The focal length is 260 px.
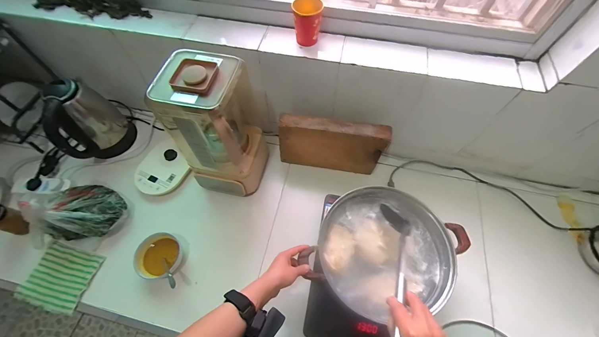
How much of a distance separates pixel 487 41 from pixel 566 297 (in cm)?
68.9

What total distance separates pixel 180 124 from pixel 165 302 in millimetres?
494

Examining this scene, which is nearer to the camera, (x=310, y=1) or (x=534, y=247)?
(x=310, y=1)

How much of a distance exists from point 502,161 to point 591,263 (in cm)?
33.3

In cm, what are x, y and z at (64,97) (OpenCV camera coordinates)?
(-61.8, -18.8, 67.5)

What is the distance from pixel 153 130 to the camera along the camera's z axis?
35.68 inches

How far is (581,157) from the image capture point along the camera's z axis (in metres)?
0.687

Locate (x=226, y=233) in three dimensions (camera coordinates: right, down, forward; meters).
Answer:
(-0.221, 0.197, 0.774)

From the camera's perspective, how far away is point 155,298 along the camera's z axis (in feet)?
2.254

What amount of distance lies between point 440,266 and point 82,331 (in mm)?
1573

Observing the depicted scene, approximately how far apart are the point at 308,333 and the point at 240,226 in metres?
0.345

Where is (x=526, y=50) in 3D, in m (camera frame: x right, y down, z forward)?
(0.523, -0.271, 0.589)

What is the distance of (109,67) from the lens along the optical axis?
901 mm

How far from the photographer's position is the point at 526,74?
576 millimetres

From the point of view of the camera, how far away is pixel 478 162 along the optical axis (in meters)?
0.798

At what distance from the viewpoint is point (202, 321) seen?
382 mm

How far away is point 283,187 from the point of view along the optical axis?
81.3cm

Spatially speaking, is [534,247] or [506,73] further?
[534,247]

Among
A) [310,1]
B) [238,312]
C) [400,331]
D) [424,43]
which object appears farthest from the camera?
[424,43]

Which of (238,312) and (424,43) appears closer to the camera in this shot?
(238,312)

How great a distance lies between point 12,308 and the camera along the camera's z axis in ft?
4.060

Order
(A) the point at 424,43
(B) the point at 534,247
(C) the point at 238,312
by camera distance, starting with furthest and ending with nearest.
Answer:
(B) the point at 534,247, (A) the point at 424,43, (C) the point at 238,312

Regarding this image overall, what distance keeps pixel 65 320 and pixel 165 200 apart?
101.9 centimetres
